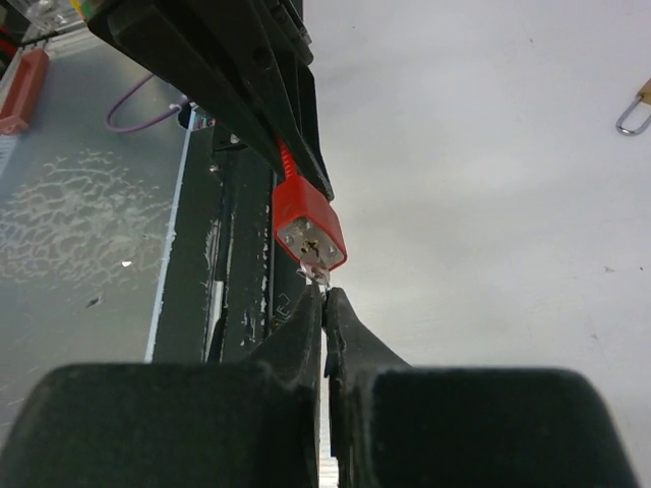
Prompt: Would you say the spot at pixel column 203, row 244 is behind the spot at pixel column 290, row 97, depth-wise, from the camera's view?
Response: Yes.

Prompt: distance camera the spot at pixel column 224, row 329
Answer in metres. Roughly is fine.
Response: Its depth is about 0.40 meters.

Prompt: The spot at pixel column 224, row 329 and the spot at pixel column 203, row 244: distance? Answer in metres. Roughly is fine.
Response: 0.11 meters or so.

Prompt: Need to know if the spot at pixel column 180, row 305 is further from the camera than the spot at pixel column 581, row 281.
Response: Yes.

